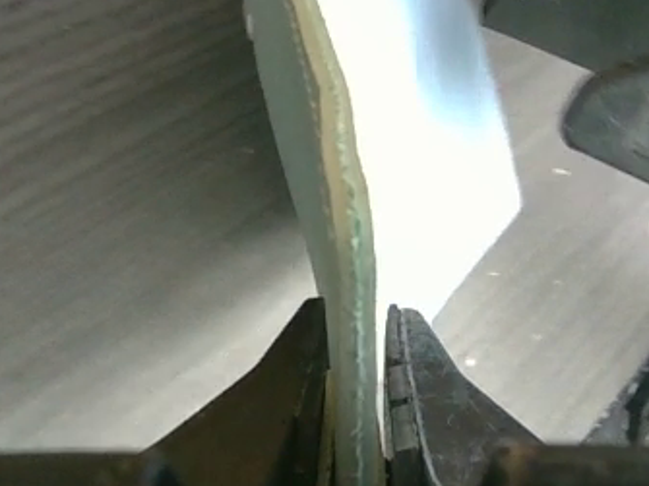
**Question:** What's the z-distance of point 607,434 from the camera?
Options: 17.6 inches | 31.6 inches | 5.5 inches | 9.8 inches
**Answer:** 17.6 inches

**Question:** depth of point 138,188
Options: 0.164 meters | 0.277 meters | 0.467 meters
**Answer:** 0.164 meters

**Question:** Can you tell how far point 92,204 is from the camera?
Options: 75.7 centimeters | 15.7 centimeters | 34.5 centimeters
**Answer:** 15.7 centimeters

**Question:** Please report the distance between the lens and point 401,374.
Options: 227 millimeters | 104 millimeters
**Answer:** 104 millimeters

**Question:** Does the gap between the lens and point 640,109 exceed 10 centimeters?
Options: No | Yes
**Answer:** Yes

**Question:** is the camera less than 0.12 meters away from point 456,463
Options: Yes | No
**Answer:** Yes

